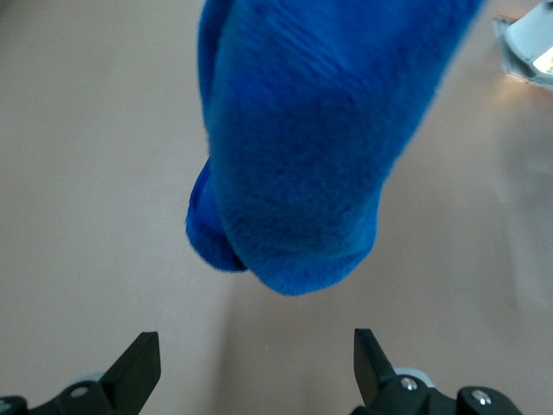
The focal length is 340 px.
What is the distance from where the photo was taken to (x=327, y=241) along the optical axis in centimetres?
14.5

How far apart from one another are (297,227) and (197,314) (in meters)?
0.295

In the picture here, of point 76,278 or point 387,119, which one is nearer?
point 387,119

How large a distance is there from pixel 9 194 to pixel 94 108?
0.158 m

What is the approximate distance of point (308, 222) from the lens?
140 mm

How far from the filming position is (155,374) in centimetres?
14.6

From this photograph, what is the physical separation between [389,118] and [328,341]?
357mm

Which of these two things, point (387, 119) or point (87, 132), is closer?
point (387, 119)

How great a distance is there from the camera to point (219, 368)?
0.375m

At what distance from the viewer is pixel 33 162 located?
16.66 inches

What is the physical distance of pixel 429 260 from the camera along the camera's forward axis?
49.2cm

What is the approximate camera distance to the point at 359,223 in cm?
14.2

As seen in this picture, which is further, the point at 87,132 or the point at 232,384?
the point at 87,132

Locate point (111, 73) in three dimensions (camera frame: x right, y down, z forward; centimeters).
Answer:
(-25.4, -20.8, 50.4)

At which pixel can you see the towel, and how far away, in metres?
(302, 146), 0.121 metres

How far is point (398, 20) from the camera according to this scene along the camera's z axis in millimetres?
101

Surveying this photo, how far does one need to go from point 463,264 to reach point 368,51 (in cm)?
48.9

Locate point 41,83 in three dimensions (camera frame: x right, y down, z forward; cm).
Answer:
(-33.7, -18.2, 47.1)
